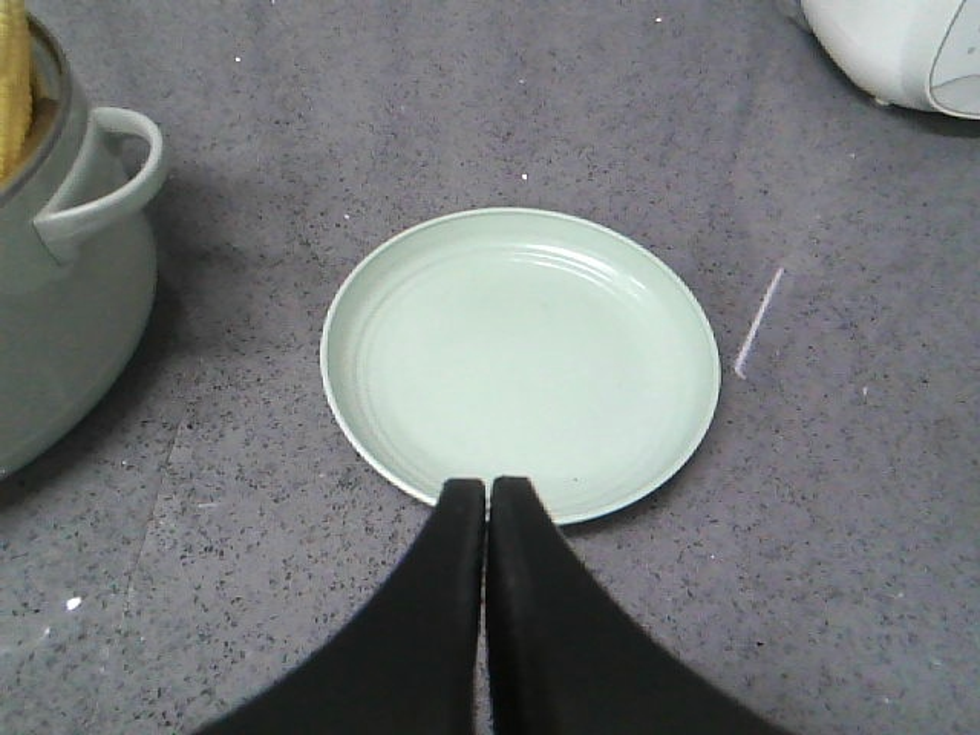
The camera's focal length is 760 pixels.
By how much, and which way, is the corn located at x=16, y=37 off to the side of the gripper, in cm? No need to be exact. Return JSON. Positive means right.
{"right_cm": -19}
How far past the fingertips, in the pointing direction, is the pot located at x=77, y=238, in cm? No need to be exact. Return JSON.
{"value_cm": 19}
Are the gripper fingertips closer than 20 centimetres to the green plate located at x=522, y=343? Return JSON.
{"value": false}
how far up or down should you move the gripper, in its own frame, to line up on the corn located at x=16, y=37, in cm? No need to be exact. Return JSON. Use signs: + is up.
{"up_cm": 8}
